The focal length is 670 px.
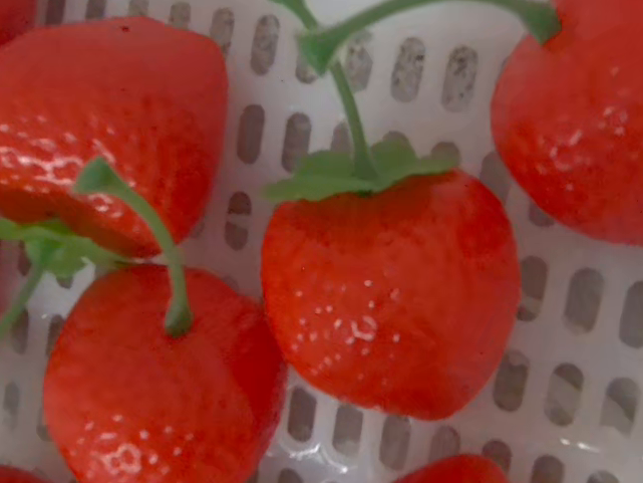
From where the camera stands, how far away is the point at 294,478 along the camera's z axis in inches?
5.30

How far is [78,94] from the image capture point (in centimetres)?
10.9

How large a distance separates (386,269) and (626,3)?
44 mm

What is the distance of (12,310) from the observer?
0.471 ft

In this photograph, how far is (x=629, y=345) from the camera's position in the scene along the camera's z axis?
0.109 meters

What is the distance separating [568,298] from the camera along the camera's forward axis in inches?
4.45

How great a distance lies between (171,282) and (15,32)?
0.206 ft

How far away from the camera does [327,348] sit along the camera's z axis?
0.095 meters

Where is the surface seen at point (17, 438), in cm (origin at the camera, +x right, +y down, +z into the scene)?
(-6.9, 4.3, 16.8)

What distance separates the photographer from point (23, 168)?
10.9cm

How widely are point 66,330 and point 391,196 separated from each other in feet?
0.189

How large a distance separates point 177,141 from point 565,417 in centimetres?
7.9

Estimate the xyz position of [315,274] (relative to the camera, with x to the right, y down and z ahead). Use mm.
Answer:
(0, 4, 95)

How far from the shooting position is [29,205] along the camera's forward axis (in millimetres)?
113

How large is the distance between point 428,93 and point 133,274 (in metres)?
0.061

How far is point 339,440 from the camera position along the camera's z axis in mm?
132

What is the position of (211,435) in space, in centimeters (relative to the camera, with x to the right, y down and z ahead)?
(-1.6, 2.8, 10.7)

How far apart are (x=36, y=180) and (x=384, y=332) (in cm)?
5.7
